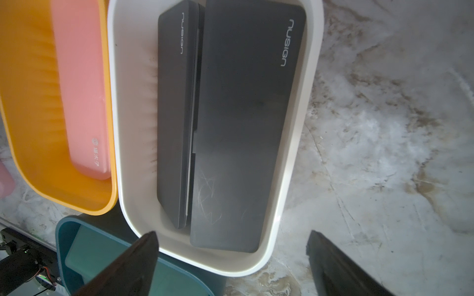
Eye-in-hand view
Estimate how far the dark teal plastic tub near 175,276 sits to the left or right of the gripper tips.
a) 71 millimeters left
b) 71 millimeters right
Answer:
a) 71 millimeters left
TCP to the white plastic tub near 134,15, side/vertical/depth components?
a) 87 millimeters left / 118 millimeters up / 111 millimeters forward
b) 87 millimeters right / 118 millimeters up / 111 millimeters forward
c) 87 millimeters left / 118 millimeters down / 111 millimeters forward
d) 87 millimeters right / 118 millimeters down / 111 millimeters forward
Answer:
a) 87 millimeters left / 118 millimeters up / 111 millimeters forward
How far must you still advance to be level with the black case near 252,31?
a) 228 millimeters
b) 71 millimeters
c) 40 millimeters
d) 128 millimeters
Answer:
b) 71 millimeters
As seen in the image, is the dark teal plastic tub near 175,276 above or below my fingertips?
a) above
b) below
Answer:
b) below
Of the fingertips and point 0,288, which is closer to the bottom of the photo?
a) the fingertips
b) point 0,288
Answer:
b) point 0,288
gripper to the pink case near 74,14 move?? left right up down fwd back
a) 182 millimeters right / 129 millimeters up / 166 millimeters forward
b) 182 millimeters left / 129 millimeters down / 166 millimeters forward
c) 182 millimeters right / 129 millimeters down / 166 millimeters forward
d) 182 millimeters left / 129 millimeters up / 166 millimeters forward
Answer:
d) 182 millimeters left / 129 millimeters up / 166 millimeters forward
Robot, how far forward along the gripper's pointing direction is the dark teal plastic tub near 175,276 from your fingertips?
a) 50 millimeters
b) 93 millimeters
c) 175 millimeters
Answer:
a) 50 millimeters
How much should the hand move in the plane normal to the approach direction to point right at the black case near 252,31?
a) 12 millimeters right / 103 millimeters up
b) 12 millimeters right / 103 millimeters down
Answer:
a) 12 millimeters right / 103 millimeters up
